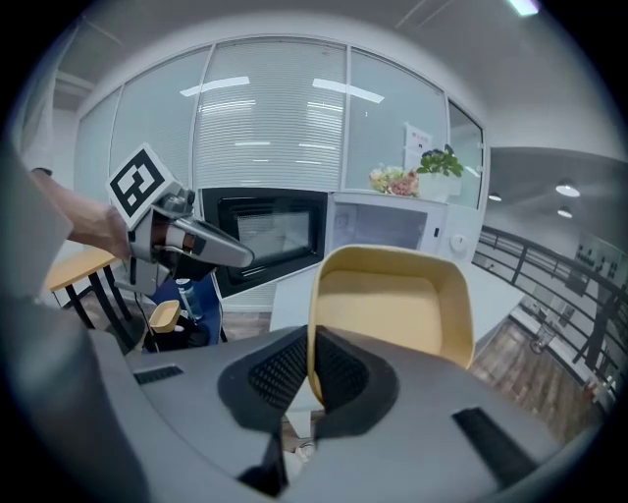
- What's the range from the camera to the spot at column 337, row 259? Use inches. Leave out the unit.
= 5.2
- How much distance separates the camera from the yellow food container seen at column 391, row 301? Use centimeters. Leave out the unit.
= 14.3
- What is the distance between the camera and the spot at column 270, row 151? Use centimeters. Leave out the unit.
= 84.2
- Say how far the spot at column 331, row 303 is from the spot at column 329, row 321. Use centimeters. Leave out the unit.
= 1.8
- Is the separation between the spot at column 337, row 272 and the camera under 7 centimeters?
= No.
